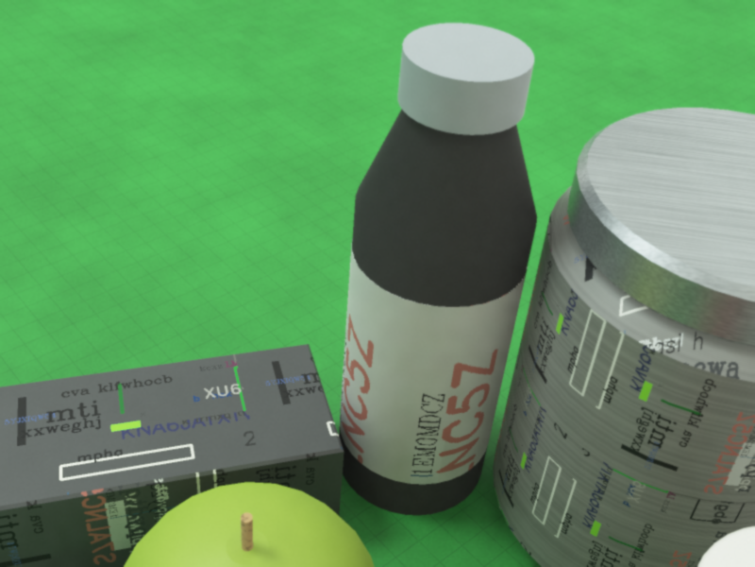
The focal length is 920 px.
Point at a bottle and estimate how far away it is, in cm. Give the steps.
Location: (437, 271)
Endpoints: (350, 262), (525, 275)
Apparent span = sqrt((525 - 350)^2 + (275 - 262)^2) = 175 px
Actual span: about 4.5 cm
Distance from the camera = focal length * actual span / apparent span = 920 * 4.5 / 175 = 23.7 cm
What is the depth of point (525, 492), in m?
0.26
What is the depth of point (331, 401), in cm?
31.4
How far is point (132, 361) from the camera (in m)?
0.32
